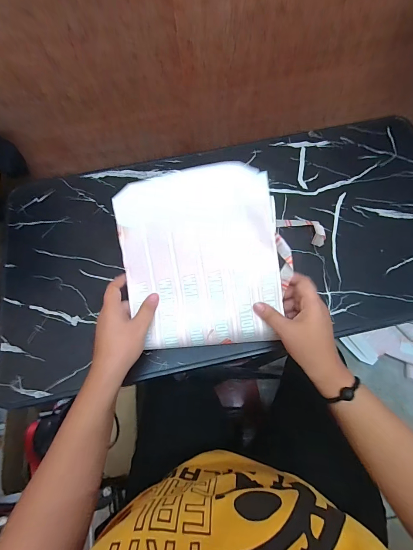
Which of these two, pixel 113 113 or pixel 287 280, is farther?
pixel 113 113

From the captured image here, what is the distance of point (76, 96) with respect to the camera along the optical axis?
21.97 inches

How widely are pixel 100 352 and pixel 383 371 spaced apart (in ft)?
3.32

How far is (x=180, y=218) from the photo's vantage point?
40.2cm

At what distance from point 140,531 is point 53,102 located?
0.66m

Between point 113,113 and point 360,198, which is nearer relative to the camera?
point 360,198

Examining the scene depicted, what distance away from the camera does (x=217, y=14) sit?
487 millimetres

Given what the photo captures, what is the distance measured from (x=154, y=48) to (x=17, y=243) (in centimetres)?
40.4

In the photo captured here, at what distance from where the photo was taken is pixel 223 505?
0.26 m

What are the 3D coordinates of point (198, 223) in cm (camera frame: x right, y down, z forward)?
(-1.1, -6.9, 40.0)

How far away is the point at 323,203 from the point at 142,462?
0.56 metres

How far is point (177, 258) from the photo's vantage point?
412 millimetres

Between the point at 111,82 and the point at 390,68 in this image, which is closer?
the point at 111,82

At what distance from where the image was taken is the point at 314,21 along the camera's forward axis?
515 mm

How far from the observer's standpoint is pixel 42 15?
454mm

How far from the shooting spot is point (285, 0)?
0.48 metres

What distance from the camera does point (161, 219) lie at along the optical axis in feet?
1.33

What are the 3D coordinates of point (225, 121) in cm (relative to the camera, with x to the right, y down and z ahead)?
(4.2, -33.3, 65.6)

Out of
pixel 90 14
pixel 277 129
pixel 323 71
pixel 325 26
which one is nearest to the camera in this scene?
pixel 90 14

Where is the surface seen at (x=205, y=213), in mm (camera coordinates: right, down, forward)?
(-1, -81, 397)

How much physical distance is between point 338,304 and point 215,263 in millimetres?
202

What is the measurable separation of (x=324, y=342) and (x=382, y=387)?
85.5 centimetres

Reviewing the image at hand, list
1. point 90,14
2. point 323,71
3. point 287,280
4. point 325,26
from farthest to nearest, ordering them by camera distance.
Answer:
point 323,71 > point 325,26 > point 90,14 > point 287,280
